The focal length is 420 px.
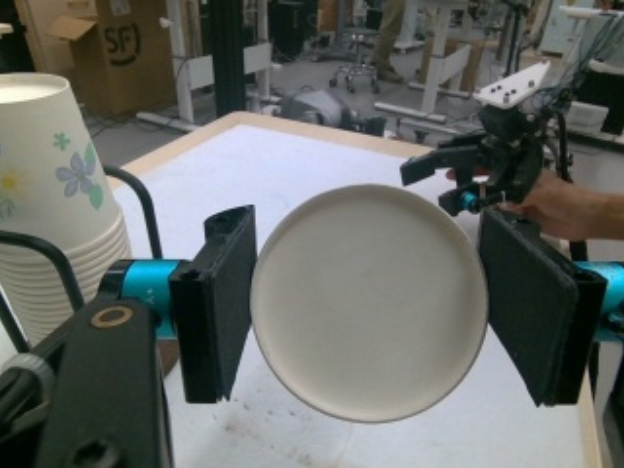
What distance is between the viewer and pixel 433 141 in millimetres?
2333

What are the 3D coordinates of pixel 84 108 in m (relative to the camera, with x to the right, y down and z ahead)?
(-1.350, -0.750, 2.565)

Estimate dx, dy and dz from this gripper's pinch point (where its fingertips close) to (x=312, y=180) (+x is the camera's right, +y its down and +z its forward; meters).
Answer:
(-0.013, -0.078, 0.445)

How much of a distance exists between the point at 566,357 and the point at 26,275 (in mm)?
257

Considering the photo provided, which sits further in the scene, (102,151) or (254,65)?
(254,65)

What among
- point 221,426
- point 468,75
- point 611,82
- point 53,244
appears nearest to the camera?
point 53,244

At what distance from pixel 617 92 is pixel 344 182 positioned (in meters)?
2.52

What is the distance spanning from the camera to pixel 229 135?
679 millimetres

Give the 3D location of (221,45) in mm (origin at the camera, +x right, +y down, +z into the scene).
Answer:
(-296, -617, 1395)

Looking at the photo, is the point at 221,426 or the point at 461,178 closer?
the point at 221,426

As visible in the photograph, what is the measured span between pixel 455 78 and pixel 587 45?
0.89 meters

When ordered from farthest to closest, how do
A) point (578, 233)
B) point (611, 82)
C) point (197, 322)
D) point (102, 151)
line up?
point (611, 82) > point (102, 151) > point (578, 233) > point (197, 322)

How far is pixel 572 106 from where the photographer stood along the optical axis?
2393 millimetres

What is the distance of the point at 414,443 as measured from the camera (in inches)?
10.27

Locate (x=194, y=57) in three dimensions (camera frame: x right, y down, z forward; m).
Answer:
(-0.598, -0.899, 2.172)

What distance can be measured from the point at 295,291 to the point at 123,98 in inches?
106.51

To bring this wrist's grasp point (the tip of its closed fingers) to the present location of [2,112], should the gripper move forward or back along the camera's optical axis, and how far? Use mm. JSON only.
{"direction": "forward", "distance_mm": 79}

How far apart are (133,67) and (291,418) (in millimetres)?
2597

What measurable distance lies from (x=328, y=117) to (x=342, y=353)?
2.04 metres

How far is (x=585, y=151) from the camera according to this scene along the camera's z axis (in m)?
2.38

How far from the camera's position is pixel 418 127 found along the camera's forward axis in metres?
2.37

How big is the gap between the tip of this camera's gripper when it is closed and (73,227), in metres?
0.18

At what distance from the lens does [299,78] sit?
3369mm

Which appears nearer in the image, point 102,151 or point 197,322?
point 197,322

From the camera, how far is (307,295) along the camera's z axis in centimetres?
8.9

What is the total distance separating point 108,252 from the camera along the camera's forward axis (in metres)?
0.25

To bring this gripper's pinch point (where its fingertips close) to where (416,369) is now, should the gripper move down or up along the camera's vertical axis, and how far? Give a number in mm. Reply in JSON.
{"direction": "down", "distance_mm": 21}
